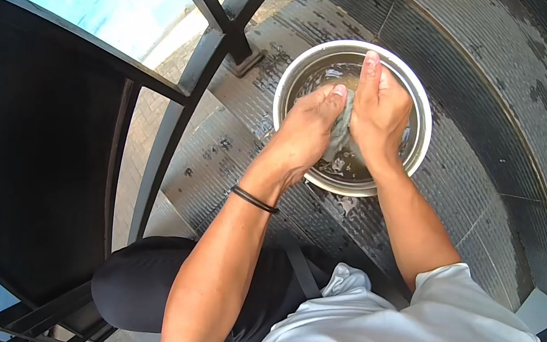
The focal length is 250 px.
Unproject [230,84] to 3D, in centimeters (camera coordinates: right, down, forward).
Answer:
(-7.9, -15.8, 42.9)

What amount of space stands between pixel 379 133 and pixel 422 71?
8.95 inches

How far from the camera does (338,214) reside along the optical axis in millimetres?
405

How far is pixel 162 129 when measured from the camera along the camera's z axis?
42.5 centimetres

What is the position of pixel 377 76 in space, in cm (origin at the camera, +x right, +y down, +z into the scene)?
(11.1, -10.6, 24.0)

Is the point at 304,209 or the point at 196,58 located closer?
the point at 196,58

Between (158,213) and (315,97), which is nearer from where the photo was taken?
(315,97)

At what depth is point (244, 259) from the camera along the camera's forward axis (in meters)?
0.238

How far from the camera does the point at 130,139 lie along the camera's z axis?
8.101 feet

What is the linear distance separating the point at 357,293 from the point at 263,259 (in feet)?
0.550

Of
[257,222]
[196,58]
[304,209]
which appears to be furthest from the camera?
[304,209]

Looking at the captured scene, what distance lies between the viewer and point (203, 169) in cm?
60.3

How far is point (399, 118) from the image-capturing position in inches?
9.29

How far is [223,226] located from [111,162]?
0.245 m

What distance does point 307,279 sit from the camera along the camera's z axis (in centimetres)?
37.1

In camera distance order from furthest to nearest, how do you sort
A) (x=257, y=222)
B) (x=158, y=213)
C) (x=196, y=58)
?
(x=158, y=213) > (x=196, y=58) > (x=257, y=222)

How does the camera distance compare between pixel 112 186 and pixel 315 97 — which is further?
pixel 112 186

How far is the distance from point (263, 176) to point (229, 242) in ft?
0.236

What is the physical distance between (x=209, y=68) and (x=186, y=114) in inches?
3.81

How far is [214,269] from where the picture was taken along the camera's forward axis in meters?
0.219

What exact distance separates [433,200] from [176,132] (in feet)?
1.601

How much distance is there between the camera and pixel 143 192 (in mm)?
534

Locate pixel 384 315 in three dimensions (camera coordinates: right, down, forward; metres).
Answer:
(0.117, 0.150, 0.209)
